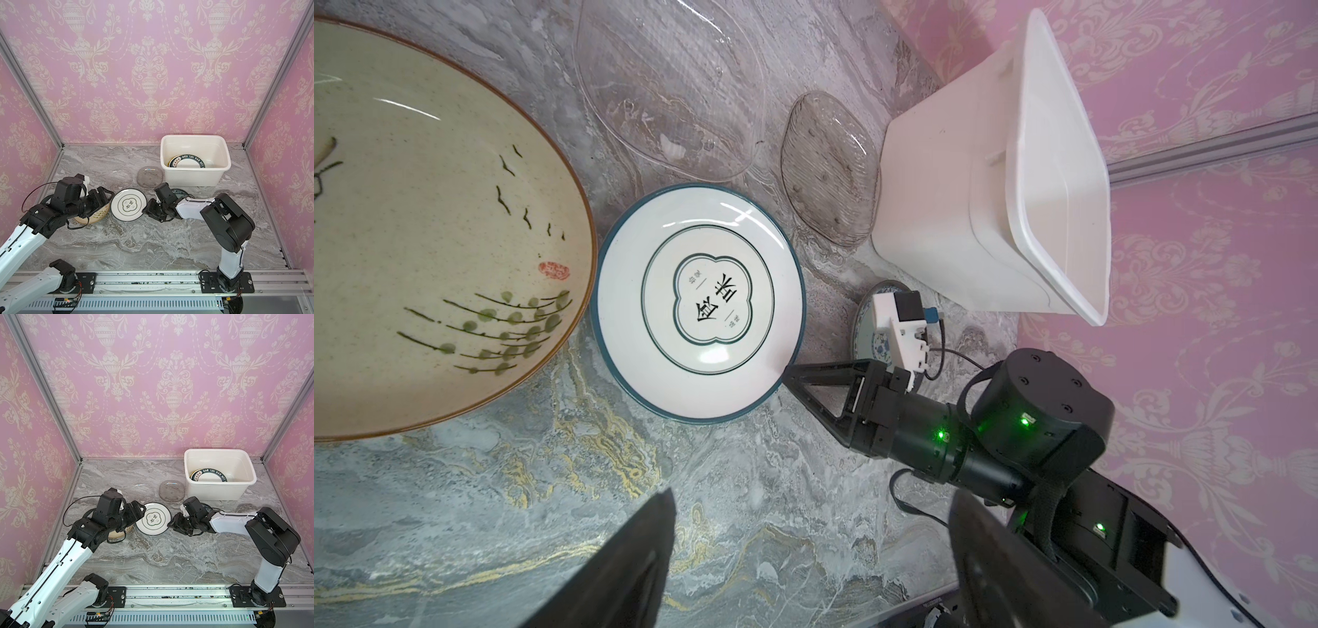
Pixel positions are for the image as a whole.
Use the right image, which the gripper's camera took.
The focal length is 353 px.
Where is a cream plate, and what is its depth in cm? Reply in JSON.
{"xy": [422, 244], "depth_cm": 19.2}
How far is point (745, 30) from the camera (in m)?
0.333
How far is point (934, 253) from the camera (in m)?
0.397
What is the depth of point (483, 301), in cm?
20.7
